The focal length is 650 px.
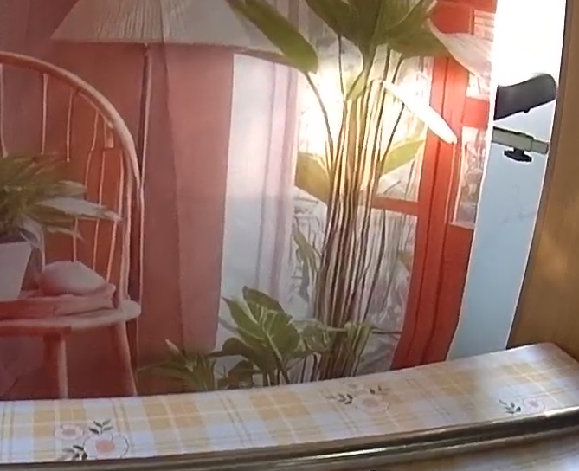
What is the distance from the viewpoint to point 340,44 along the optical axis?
826 mm

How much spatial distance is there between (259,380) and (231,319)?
109mm

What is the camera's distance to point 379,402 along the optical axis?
0.638m

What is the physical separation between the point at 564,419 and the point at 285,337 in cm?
45.3

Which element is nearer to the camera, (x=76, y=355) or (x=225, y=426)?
(x=225, y=426)

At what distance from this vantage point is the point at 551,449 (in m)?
0.573

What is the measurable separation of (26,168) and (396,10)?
0.527 metres

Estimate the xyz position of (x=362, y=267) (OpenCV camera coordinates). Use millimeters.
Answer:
(105, 45, 931)

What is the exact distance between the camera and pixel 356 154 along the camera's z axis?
0.878 meters

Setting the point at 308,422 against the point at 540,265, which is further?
the point at 540,265

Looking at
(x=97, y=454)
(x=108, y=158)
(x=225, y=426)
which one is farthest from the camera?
(x=108, y=158)

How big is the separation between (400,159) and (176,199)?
0.313m

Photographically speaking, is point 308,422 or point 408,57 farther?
point 408,57

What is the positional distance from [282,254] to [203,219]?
122mm

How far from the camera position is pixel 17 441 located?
499 millimetres

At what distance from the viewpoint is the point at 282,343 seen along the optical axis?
94.0 centimetres

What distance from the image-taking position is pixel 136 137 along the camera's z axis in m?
0.794

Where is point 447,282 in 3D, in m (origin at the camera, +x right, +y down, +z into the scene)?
(0.244, 0.067, 0.974)

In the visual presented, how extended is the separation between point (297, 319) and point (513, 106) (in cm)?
52.9

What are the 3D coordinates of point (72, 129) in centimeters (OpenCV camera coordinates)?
(-26.3, -13.6, 76.5)

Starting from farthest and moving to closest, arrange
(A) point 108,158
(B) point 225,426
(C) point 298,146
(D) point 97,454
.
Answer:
(C) point 298,146 > (A) point 108,158 > (B) point 225,426 > (D) point 97,454

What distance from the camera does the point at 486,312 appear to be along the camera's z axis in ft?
3.480

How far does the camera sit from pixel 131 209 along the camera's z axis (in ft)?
2.709
